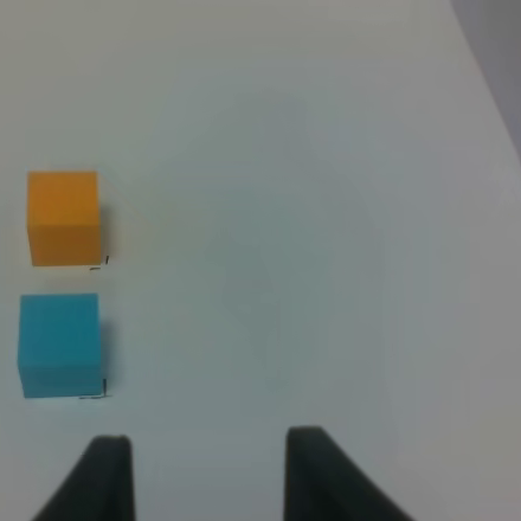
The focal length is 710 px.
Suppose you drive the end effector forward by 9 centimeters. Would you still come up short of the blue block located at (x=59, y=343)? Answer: yes
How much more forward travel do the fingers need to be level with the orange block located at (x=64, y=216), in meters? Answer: 0.285 meters or so.
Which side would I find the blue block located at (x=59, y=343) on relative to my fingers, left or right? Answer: From what I can see, left.
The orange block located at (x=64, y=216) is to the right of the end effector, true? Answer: no
